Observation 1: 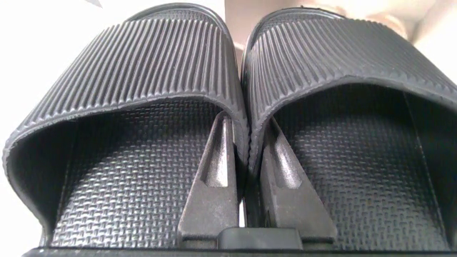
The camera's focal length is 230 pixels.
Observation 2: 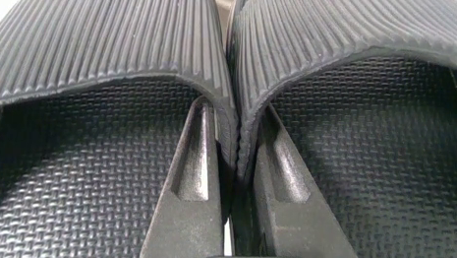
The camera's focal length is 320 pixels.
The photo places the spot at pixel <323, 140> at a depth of 17.0 centimetres.
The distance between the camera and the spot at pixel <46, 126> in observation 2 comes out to 16.5 centimetres.
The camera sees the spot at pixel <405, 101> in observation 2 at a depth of 17.8 centimetres.
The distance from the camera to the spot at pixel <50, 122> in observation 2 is 16.7 centimetres.
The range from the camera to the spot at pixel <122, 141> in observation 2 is 16.7 centimetres.
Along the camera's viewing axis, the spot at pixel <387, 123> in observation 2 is 17.6 centimetres out.
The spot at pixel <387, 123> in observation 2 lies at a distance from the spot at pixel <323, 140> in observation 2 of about 3.7 centimetres.
